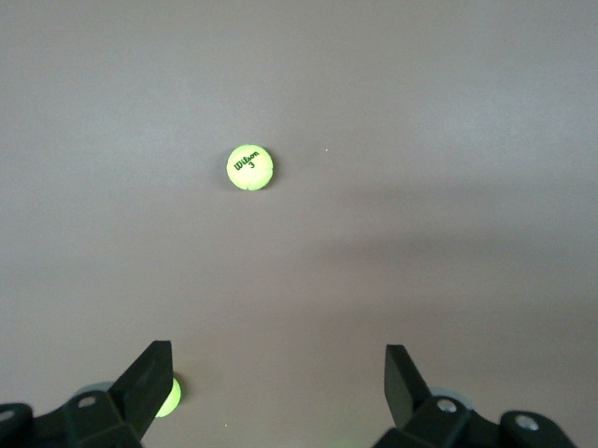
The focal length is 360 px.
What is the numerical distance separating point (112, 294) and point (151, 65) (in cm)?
38.1

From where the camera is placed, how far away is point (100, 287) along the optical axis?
613mm

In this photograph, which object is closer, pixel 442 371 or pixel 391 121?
pixel 391 121

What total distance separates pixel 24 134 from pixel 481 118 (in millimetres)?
726

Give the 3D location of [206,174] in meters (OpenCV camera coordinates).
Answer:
(-0.155, -0.087, 0.584)

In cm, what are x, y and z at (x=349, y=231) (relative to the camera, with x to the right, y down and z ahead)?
(8.0, 0.5, 60.7)

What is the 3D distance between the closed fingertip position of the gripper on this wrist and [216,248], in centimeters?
46.2

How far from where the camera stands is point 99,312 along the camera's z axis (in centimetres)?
62.1

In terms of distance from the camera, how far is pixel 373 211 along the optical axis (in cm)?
60.2

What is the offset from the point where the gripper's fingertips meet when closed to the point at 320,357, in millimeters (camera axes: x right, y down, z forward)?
(43, 169, 483)

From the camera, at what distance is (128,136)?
57.0 cm

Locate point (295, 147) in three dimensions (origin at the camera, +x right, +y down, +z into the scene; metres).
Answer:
(-0.010, -0.128, 0.580)

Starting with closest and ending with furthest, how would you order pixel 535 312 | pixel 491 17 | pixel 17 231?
pixel 491 17
pixel 17 231
pixel 535 312

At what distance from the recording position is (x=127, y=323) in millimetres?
626

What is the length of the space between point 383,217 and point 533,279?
11.56 inches

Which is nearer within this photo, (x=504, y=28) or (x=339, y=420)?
(x=504, y=28)

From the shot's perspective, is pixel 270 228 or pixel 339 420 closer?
pixel 270 228

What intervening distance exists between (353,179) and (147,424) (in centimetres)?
50.7

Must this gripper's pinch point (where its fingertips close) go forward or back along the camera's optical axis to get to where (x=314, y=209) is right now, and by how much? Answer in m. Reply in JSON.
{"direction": "forward", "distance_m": 0.435}

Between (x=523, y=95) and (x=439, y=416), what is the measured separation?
0.63m

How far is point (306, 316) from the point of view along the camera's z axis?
63.2cm

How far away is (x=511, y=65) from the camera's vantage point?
22.26 inches

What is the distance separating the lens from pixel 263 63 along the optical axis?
55.6 centimetres

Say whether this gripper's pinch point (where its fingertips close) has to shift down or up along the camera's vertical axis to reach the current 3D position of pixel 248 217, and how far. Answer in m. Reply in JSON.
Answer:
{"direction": "up", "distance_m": 0.079}

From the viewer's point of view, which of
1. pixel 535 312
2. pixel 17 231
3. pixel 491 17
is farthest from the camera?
pixel 535 312

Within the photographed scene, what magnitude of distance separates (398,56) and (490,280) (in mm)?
407

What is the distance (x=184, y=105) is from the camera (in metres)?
0.56
